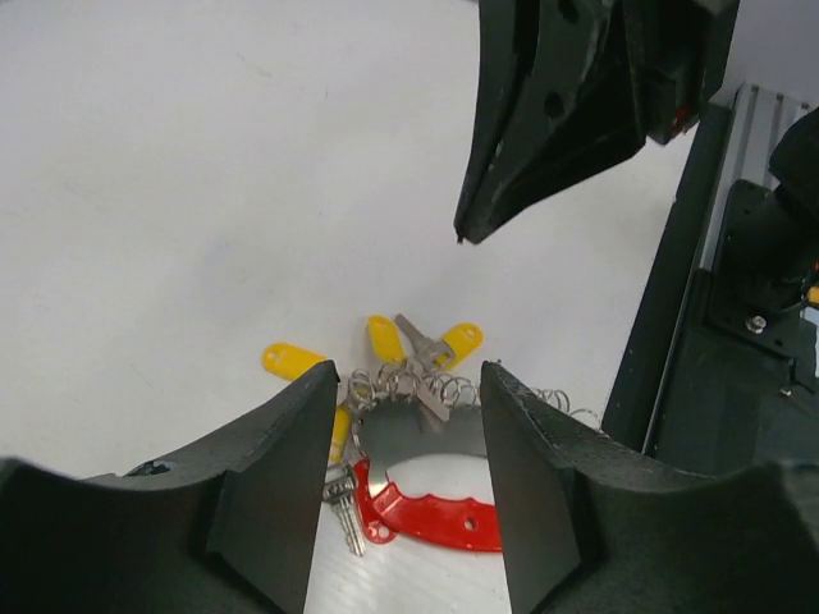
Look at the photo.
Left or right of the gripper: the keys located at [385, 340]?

left

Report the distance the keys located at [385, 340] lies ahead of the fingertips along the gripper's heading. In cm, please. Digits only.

12.1

